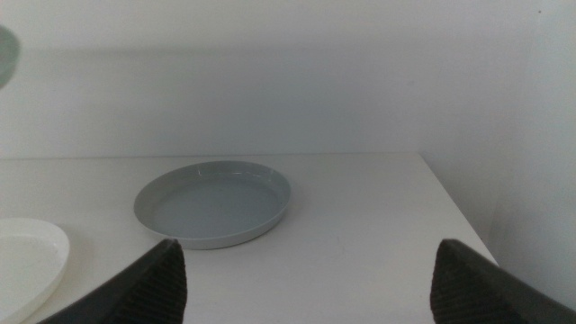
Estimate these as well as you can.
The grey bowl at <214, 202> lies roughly 40 centimetres from the fingertips.
